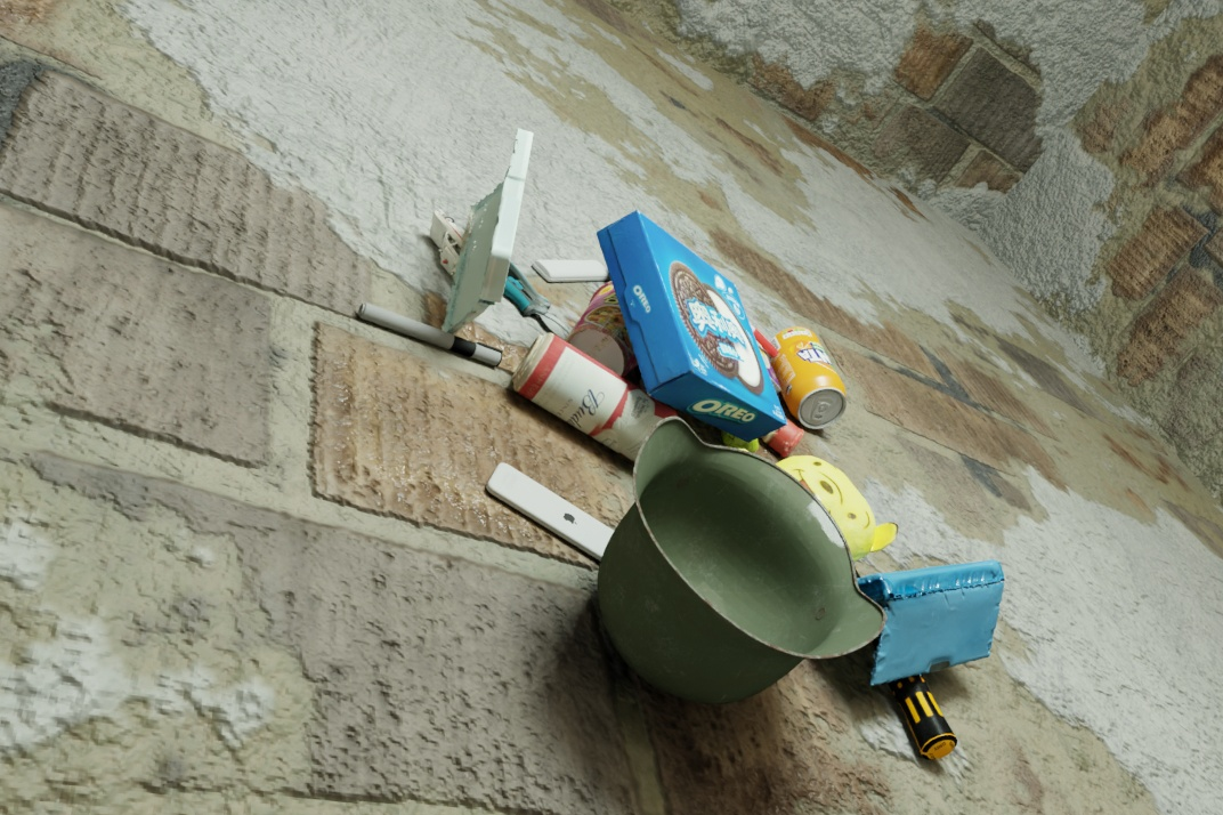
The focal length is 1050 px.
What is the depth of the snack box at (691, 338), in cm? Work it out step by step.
Edge pixels: (649, 218), (719, 429)
Actual size ~ 23.8 cm
Size in the image = sqrt((719 - 649)**2 + (429 - 218)**2) = 222 px
Distance from the camera = focal length * actual size / size in the image = 1050 * 23.8 / 222 = 112.6 cm
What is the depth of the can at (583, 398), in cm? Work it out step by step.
Edge pixels: (525, 357), (649, 435)
Actual size ~ 14.4 cm
Size in the image = sqrt((649 - 525)**2 + (435 - 357)**2) = 146 px
Distance from the camera = focal length * actual size / size in the image = 1050 * 14.4 / 146 = 103.6 cm
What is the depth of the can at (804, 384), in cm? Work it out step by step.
Edge pixels: (783, 328), (830, 425)
Actual size ~ 14.5 cm
Size in the image = sqrt((830 - 783)**2 + (425 - 328)**2) = 108 px
Distance from the camera = focal length * actual size / size in the image = 1050 * 14.5 / 108 = 141.0 cm
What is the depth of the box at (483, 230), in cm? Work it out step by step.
Edge pixels: (517, 130), (474, 318)
Actual size ~ 19.2 cm
Size in the image = sqrt((517 - 474)**2 + (318 - 130)**2) = 193 px
Distance from the camera = focal length * actual size / size in the image = 1050 * 19.2 / 193 = 104.5 cm
